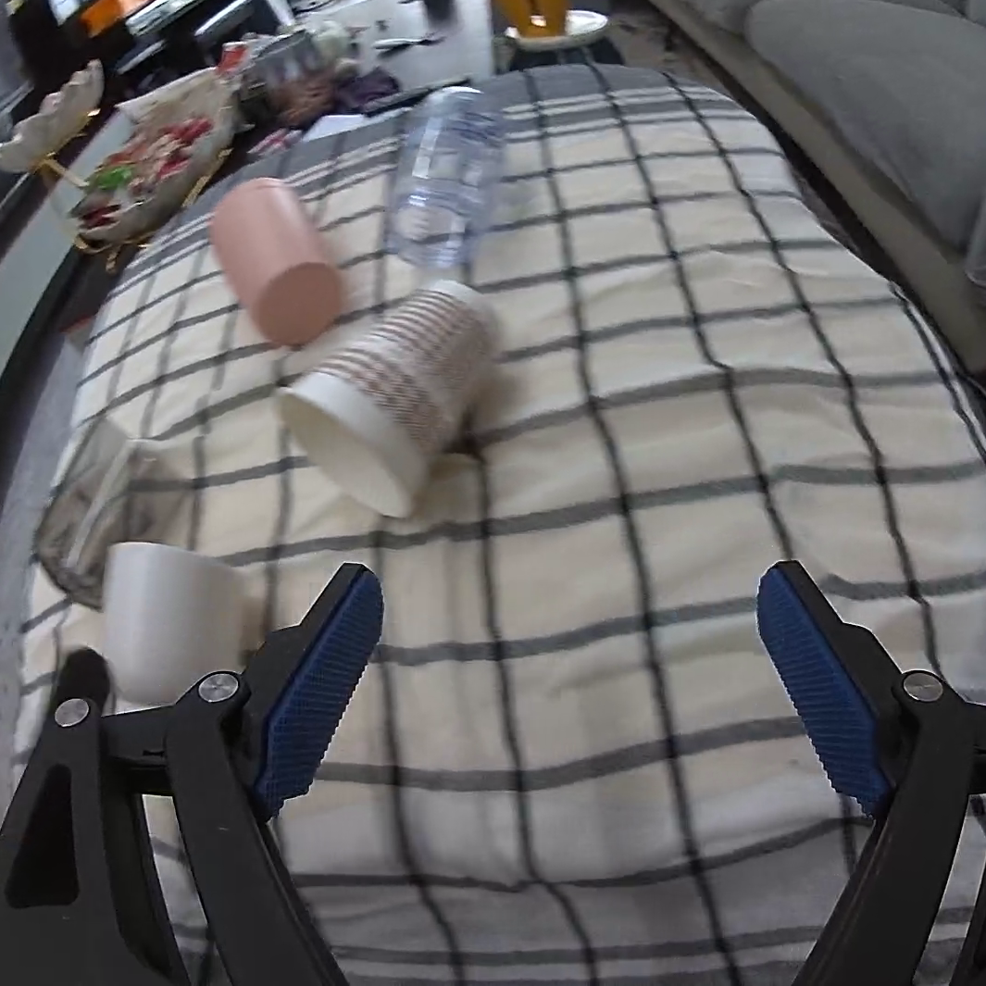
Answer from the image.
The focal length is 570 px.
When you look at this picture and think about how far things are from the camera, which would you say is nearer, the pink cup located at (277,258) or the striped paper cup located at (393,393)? the striped paper cup
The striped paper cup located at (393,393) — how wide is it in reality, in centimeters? about 6.1 centimeters
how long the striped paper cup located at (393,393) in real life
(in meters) about 0.100 meters
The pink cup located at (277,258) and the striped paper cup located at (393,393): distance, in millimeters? about 138 millimeters
